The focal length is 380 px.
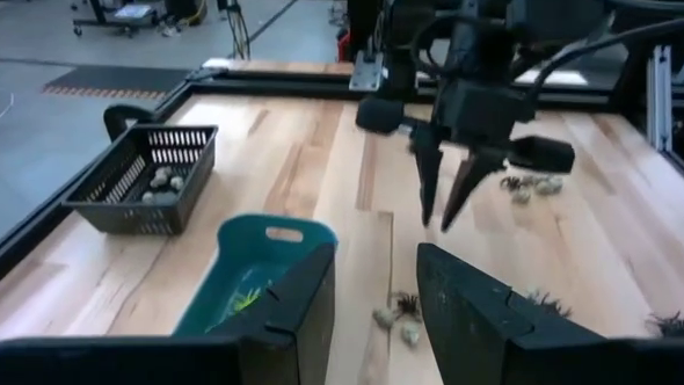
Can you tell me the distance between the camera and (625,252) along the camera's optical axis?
367 millimetres

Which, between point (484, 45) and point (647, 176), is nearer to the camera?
point (484, 45)

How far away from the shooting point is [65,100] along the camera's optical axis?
103.07 inches

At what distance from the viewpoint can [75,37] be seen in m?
3.669

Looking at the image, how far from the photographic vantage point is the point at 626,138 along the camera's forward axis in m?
0.539

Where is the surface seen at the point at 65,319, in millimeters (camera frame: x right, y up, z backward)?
(-232, -106, -312)

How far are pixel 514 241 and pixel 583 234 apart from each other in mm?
77

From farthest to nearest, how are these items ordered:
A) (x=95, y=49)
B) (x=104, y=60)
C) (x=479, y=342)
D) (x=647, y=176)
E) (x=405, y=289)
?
(x=95, y=49)
(x=104, y=60)
(x=647, y=176)
(x=405, y=289)
(x=479, y=342)

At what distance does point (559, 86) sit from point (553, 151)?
0.411 metres

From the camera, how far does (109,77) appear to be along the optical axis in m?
2.920

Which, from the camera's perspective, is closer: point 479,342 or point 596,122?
point 479,342

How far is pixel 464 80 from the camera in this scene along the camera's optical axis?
297 millimetres

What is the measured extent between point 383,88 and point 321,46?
114.93 inches

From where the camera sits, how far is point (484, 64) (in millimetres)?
303

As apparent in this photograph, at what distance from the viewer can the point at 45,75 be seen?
2.945 meters

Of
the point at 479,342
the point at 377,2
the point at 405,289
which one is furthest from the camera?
the point at 377,2

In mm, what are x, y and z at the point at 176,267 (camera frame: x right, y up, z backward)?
(-157, -71, -357)

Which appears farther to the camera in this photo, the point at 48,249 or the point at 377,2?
the point at 377,2

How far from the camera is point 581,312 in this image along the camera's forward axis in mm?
313

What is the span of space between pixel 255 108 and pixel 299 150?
15.4cm

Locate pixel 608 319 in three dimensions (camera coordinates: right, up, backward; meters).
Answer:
(0.221, -0.106, -0.308)

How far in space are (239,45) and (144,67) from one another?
243.4cm

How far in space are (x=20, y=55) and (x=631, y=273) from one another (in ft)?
14.633
